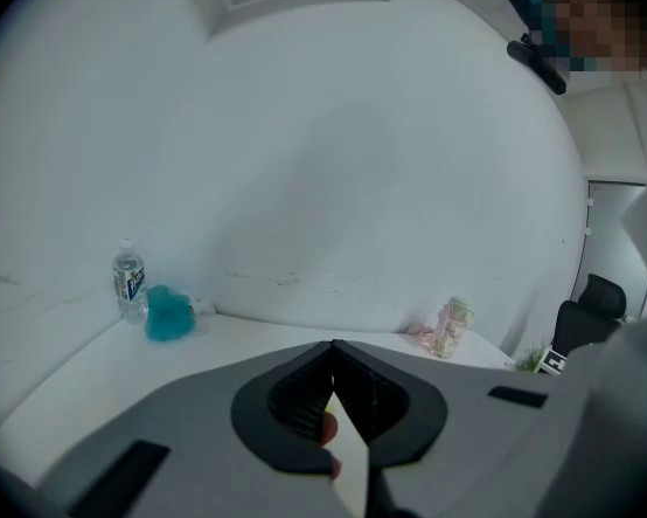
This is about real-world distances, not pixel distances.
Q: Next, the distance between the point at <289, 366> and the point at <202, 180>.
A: Looks like 48.4 cm.
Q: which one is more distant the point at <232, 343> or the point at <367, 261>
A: The point at <367, 261> is further.
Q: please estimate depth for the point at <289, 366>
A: Its depth is about 7.7 cm.
